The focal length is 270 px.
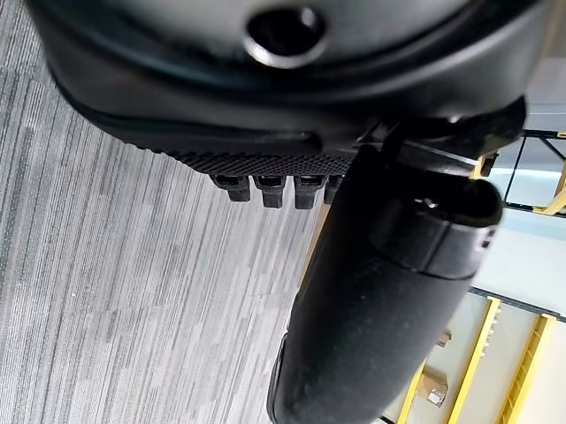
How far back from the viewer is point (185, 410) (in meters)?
1.06

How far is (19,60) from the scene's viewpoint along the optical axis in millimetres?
433

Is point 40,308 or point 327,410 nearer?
point 327,410

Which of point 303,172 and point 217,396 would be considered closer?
point 303,172

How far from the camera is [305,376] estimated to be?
75mm

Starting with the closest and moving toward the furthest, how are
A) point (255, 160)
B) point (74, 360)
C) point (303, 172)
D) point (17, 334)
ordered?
point (255, 160), point (303, 172), point (17, 334), point (74, 360)

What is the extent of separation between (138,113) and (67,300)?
0.76 meters

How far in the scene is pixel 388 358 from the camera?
67mm

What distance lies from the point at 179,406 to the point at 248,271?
0.57m

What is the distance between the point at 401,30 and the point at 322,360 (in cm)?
7.3

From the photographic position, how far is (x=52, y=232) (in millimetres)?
537

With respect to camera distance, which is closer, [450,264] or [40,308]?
[450,264]

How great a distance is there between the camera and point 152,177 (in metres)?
0.67

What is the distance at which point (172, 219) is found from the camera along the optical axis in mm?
751

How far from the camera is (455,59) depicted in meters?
0.04

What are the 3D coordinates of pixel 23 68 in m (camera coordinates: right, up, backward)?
(-0.465, 0.262, -0.439)

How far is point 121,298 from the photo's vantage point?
0.70 meters

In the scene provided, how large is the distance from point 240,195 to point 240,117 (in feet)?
0.48

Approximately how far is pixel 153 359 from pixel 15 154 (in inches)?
26.95

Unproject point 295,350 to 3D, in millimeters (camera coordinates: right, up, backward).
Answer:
(0, -36, -75)

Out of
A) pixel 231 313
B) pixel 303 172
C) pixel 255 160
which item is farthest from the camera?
pixel 231 313

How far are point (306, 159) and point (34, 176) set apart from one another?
2.090ft

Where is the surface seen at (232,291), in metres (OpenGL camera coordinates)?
(-0.263, -0.276, -1.076)
